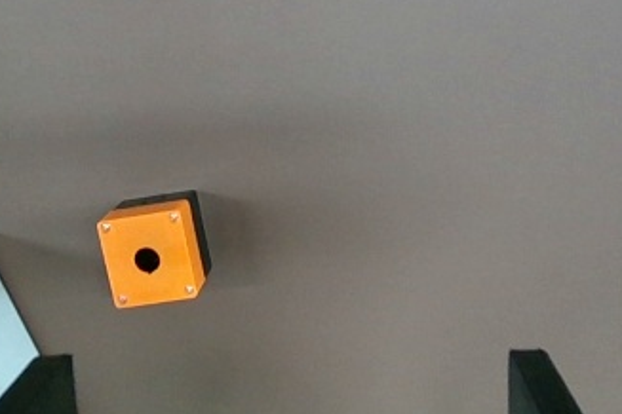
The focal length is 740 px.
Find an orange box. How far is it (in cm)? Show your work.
Pixel: (153, 238)
Edge pixels: (144, 199), (165, 301)
Apparent span = sqrt((165 - 144)^2 + (301 - 199)^2) = 104 px
Actual span: about 8.9 cm
Depth = focal length * actual span / apparent span = 740 * 8.9 / 104 = 63.3 cm
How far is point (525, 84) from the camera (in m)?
0.64
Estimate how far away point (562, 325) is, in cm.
67.6
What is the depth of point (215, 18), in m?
0.65
